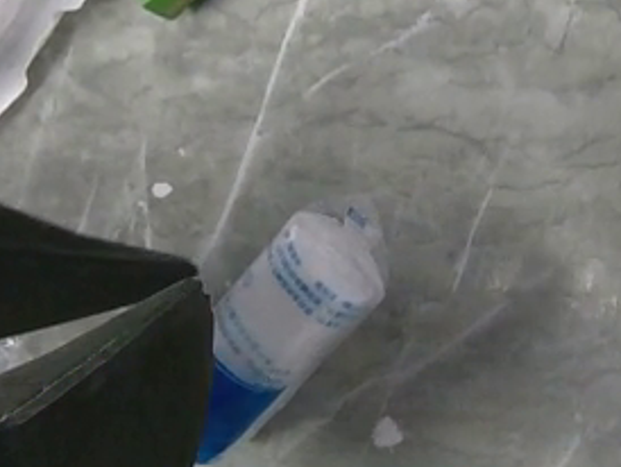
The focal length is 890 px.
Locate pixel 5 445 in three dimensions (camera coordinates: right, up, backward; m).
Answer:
(-0.028, -0.019, -0.088)

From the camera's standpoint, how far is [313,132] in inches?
10.32

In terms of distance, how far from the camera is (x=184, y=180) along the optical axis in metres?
0.292

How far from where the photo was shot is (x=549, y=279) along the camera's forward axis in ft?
0.750

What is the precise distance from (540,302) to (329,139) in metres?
0.077

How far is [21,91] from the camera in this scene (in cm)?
32.6

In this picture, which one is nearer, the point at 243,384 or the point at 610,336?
the point at 610,336

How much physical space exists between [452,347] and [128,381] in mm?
147

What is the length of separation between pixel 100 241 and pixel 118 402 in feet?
0.435

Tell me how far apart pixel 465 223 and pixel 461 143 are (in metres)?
0.022

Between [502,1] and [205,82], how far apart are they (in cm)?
10.0

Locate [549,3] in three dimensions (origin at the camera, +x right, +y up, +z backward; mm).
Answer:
(60, 58, -217)

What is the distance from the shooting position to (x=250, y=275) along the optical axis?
0.249m

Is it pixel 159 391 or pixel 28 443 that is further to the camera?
pixel 159 391

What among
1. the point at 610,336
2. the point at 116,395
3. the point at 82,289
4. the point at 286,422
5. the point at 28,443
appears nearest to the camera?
the point at 28,443

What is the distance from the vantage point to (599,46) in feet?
0.695

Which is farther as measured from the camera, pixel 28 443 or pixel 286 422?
pixel 286 422

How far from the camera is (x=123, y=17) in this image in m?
0.295

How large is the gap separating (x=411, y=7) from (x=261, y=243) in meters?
0.086

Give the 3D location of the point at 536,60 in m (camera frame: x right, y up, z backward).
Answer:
(0.058, 0.044, -0.221)

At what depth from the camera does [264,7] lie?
265mm

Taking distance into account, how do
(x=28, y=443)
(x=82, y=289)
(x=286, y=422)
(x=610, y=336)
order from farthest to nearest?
(x=286, y=422) → (x=82, y=289) → (x=610, y=336) → (x=28, y=443)

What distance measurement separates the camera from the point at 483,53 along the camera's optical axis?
9.02 inches
